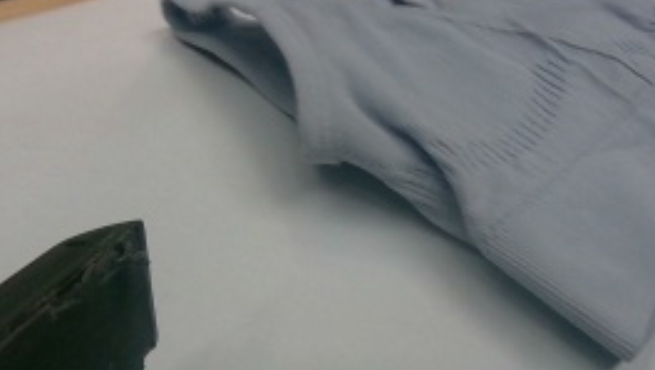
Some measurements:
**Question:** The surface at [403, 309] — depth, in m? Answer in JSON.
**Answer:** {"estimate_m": 0.181}

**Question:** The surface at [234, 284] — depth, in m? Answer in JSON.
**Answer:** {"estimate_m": 0.191}

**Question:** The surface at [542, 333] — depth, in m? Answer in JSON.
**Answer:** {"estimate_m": 0.171}

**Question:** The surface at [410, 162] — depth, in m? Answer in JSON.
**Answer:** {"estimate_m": 0.198}

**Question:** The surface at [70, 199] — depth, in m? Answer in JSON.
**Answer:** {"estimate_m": 0.227}

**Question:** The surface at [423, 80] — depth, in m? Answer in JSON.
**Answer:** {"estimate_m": 0.239}

